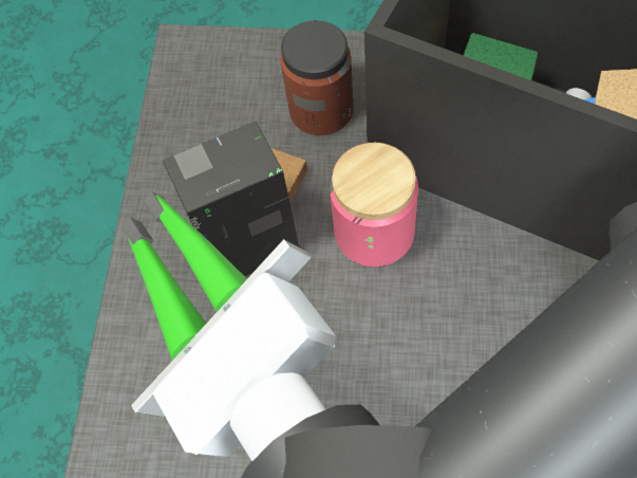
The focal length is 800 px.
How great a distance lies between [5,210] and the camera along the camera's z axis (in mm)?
1831

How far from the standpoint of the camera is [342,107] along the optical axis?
0.86 metres

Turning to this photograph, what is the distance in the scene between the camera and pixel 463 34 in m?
0.91

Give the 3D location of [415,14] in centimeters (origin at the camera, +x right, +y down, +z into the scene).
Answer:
(9.4, -21.6, 76.3)

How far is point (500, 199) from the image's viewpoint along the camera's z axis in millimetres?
801

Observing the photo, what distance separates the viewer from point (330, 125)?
878mm

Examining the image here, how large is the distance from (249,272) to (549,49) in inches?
15.96

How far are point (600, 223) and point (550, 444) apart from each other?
0.48 meters

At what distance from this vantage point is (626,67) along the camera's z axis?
0.82 metres

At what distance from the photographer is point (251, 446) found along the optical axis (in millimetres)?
407

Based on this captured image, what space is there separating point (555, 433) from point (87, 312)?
150.7 centimetres

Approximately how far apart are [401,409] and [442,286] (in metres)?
0.14

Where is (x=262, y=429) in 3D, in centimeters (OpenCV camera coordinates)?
(-2.8, 9.6, 40.3)

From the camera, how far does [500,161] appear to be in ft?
2.44
